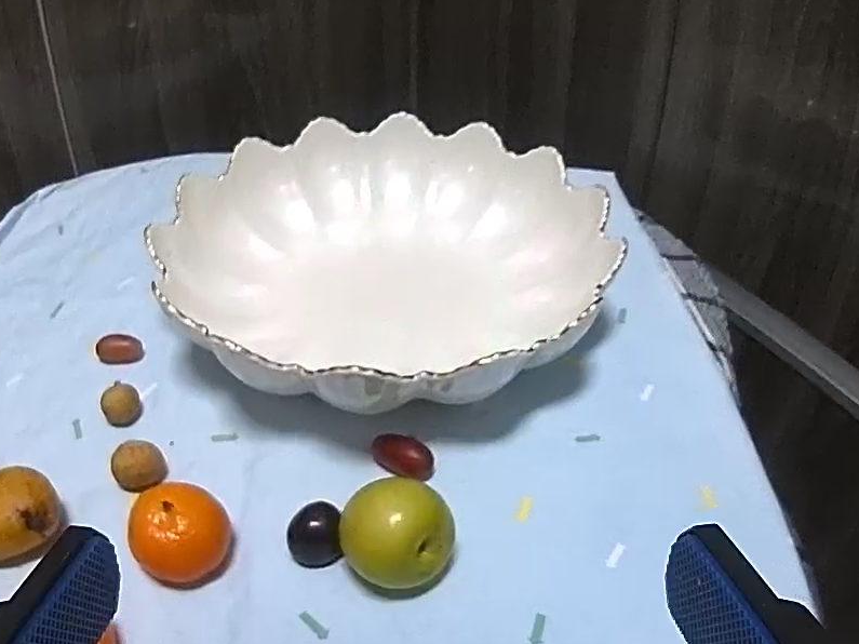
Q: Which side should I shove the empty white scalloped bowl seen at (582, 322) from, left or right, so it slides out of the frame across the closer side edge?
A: left
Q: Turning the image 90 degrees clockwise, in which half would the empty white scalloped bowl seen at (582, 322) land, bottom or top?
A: bottom
